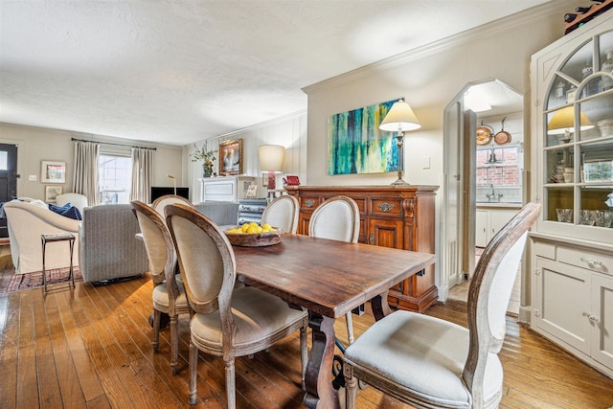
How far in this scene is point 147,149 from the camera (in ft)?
24.4

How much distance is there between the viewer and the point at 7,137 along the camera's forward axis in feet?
18.9

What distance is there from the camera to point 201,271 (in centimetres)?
115

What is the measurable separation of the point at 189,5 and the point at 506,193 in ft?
20.1

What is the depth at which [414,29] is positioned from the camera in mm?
2398

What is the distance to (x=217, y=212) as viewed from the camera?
380 cm

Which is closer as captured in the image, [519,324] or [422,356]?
[422,356]

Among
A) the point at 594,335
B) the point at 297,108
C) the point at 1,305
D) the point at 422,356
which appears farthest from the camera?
the point at 297,108

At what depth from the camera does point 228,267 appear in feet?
3.55

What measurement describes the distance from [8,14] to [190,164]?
5732 millimetres

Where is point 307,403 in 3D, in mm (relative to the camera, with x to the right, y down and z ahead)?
(5, 721, 1014)

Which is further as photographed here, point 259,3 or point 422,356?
point 259,3

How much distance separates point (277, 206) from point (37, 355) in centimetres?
188

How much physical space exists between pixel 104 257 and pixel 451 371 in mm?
3518

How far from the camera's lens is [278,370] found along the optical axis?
65.7 inches

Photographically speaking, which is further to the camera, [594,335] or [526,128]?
[526,128]

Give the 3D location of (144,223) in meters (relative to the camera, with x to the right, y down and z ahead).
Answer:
(-0.95, 0.11, 1.65)

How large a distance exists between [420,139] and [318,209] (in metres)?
1.39

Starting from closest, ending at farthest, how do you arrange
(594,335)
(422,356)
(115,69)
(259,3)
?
(422,356), (594,335), (259,3), (115,69)

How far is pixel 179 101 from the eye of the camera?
4277mm

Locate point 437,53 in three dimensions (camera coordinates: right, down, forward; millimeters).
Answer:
(1238, -1433, 2652)

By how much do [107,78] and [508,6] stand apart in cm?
418

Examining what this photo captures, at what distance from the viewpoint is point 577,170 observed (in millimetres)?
1847
